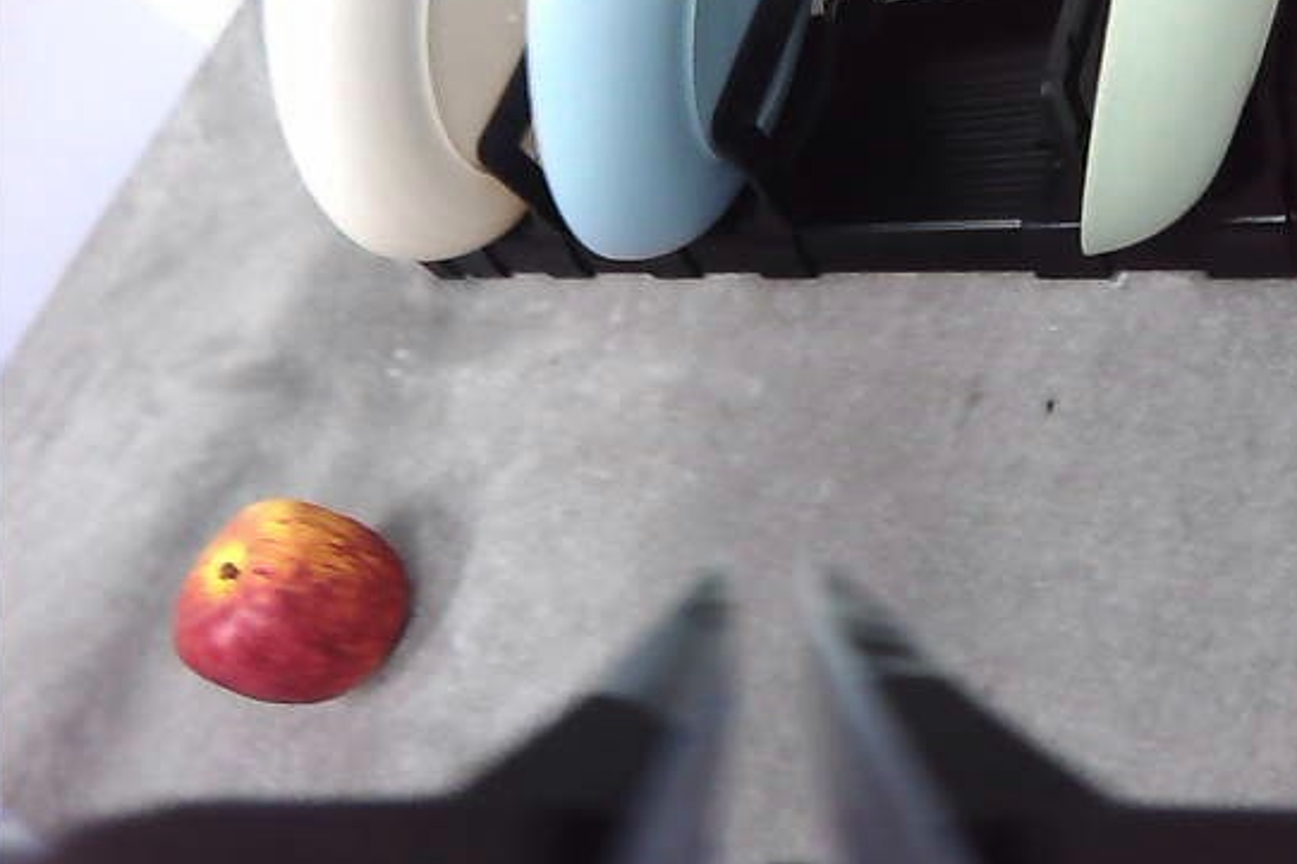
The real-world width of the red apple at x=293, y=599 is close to 3.0 inches.
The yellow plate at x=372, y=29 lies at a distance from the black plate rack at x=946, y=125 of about 7.7 inches.
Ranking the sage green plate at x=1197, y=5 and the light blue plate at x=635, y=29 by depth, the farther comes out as the light blue plate.
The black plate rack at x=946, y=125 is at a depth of 15.2 inches.
